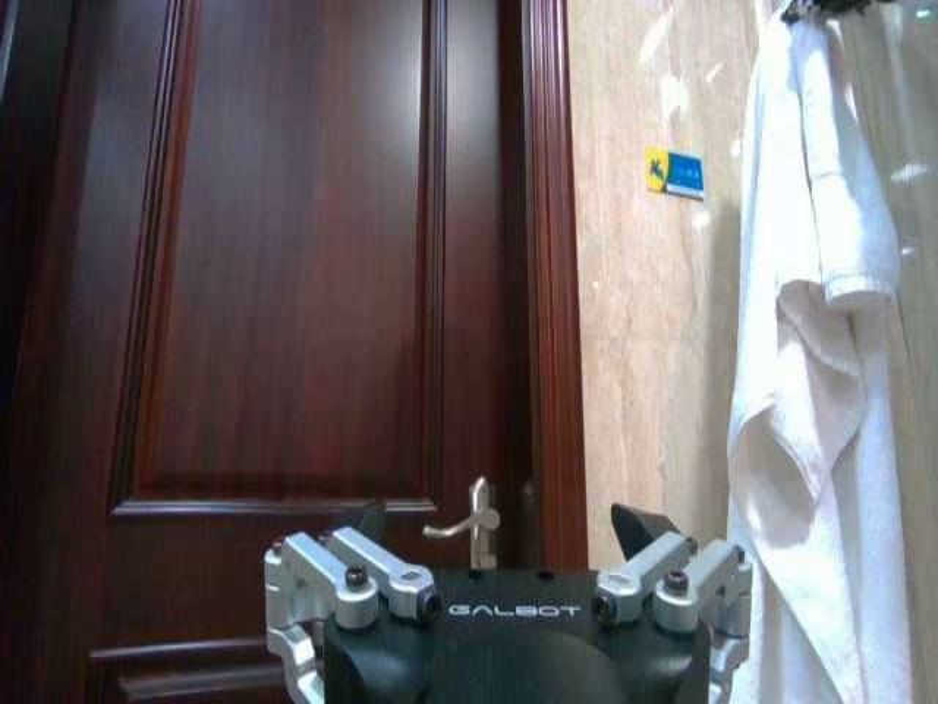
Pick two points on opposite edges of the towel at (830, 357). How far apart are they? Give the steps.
Actual span ≈ 20.1 cm
Edges: (737, 360), (886, 356)
Span in the image = sqrt((886 - 737)^2 + (360 - 356)^2) = 149 px
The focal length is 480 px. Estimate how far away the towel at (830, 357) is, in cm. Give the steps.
Distance from the camera = focal length * actual span / span in the image = 480 * 20.1 / 149 = 64.8 cm
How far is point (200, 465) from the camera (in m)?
0.63
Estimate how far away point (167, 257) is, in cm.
66.7
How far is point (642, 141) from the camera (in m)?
0.84
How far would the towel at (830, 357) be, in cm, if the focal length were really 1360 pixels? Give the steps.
Distance from the camera = focal length * actual span / span in the image = 1360 * 20.1 / 149 = 183.5 cm
